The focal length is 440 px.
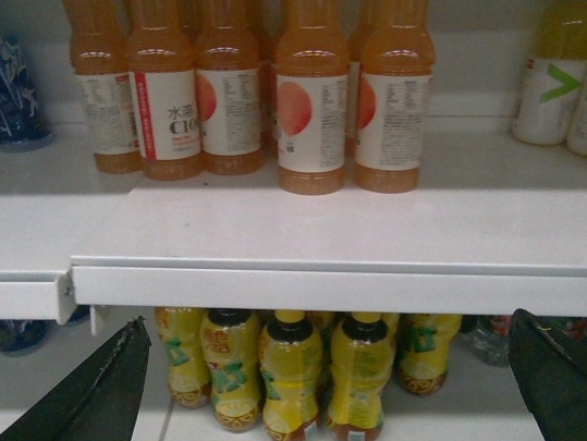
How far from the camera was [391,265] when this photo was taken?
1.021 feet

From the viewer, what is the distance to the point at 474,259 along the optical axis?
31.6 cm

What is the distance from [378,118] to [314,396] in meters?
0.308

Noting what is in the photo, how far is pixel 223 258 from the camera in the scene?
0.311 meters

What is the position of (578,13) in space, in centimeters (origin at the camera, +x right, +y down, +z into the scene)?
(31.2, -22.7, 49.3)

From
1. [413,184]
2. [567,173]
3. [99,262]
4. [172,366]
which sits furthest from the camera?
[172,366]

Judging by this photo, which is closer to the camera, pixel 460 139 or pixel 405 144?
pixel 405 144

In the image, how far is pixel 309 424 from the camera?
1.604 ft

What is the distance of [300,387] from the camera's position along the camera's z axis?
0.450m

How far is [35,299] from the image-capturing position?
0.312 m

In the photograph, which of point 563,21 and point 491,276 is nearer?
point 491,276

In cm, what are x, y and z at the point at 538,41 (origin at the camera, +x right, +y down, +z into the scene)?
(28.6, -20.9, 52.5)

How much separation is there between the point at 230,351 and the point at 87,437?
0.397 m

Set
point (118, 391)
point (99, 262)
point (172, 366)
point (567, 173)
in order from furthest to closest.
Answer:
point (172, 366), point (567, 173), point (99, 262), point (118, 391)

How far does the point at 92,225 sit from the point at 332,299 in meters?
0.217

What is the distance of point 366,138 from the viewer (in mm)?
407

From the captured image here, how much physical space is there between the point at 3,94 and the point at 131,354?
1.884 ft

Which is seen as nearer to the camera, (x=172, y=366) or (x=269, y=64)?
(x=269, y=64)

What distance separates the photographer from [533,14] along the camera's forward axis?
53.4 cm

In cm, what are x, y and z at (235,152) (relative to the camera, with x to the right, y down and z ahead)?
(-5.9, -6.9, 45.1)

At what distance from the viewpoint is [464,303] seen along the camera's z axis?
315mm

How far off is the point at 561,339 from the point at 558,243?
29.4cm

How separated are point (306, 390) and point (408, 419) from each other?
6.96 inches
